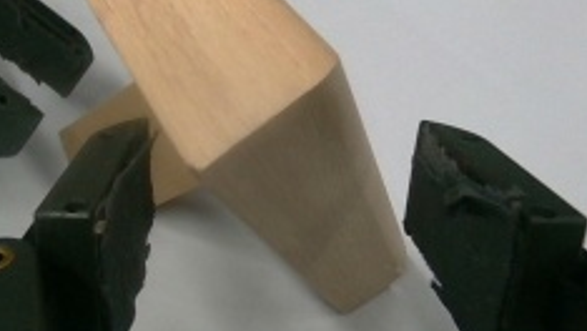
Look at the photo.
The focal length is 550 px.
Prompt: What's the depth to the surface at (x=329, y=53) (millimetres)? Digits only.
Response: 83

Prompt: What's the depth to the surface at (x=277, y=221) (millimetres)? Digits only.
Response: 105

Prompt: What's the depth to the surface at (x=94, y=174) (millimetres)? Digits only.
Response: 77

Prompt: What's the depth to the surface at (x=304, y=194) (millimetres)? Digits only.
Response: 102

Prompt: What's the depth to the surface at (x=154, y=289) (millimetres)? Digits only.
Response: 184

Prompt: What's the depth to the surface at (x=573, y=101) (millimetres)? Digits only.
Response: 253

